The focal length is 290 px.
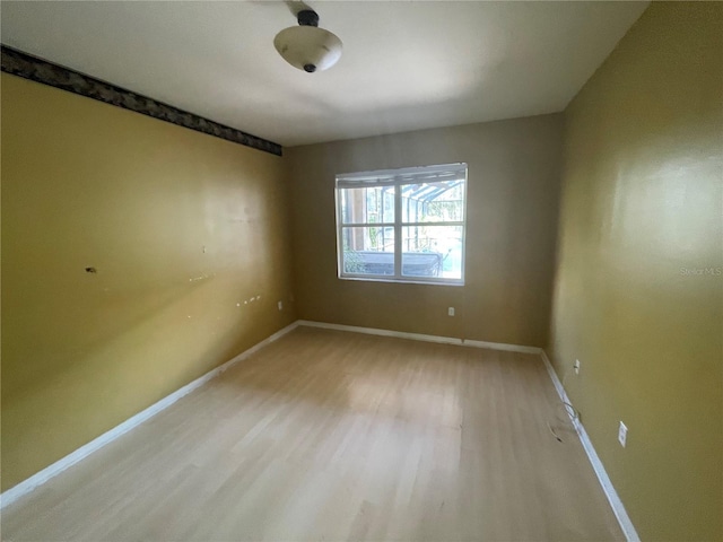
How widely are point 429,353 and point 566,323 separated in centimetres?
135

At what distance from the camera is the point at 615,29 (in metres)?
1.49

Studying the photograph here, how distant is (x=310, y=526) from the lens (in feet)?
4.62

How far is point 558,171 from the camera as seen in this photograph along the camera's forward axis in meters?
2.78

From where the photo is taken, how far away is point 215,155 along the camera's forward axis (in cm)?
280

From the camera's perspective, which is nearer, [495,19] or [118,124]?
[495,19]

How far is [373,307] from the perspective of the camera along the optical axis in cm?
379

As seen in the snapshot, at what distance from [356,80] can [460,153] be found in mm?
1549

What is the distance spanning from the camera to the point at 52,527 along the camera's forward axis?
4.74 feet

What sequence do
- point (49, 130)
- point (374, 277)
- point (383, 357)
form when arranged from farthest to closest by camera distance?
point (374, 277) → point (383, 357) → point (49, 130)

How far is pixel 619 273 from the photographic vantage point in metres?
1.52

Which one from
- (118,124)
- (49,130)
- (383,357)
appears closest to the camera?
(49,130)

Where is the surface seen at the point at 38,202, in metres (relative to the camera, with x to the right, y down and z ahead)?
(-1.87, -0.40, 1.67)

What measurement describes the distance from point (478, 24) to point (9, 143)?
255cm

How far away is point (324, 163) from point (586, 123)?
2.68 metres

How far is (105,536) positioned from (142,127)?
2.55 meters

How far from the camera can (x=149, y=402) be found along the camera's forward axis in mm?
2295

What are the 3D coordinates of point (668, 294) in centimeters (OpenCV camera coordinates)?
(121, 9, 114)

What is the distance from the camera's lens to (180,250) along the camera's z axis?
2508 millimetres

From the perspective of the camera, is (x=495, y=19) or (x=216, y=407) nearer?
(x=495, y=19)

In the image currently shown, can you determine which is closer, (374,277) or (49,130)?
(49,130)

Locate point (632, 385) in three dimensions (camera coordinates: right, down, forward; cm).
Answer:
(129, 55, 137)

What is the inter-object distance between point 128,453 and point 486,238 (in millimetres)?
3539
